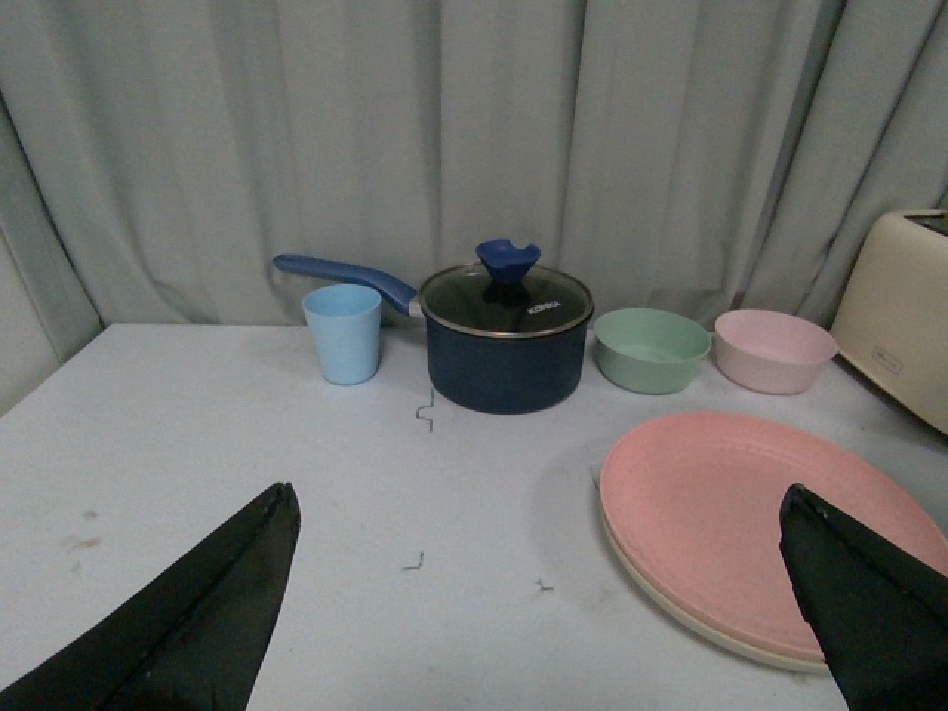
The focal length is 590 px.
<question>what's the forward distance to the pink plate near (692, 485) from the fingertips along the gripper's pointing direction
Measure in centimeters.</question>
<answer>I'd say 27.7 centimeters.</answer>
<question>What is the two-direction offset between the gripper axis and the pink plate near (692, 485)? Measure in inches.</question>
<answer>Move 6.5 inches to the right and 9.7 inches down.</answer>
